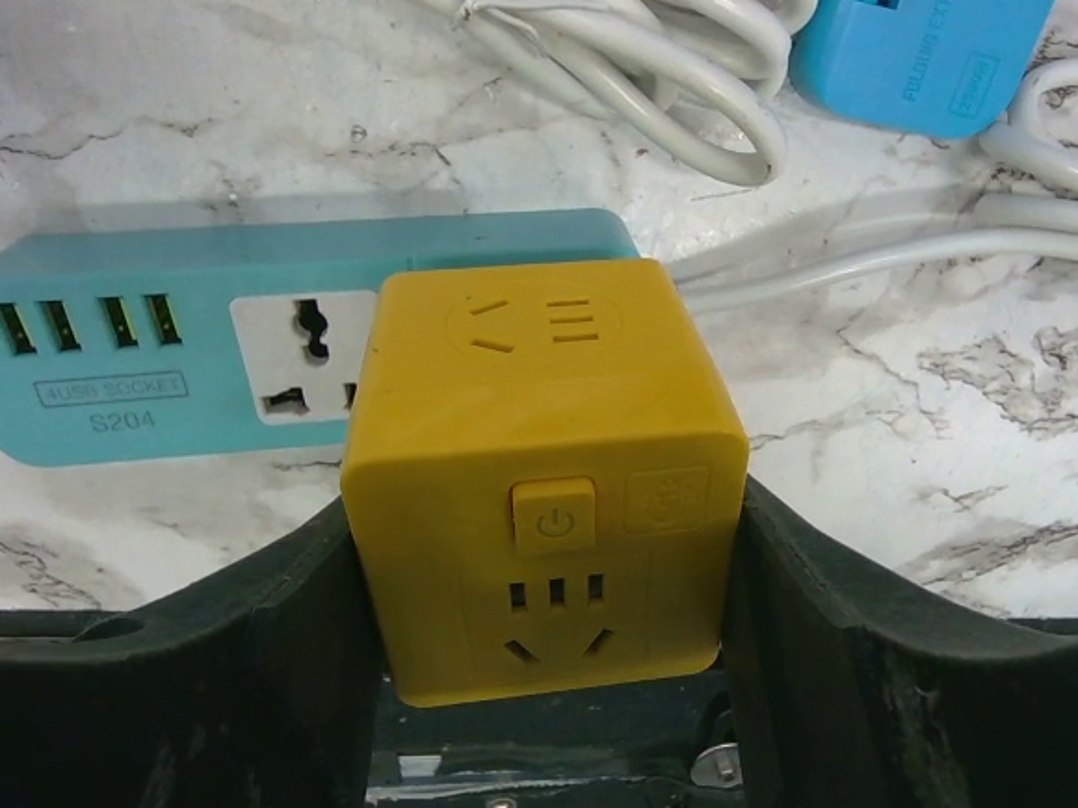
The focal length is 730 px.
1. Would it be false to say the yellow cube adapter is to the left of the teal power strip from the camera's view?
yes
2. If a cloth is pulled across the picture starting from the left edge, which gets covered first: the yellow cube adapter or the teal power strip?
the teal power strip
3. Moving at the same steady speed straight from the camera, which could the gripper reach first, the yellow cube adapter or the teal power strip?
the yellow cube adapter
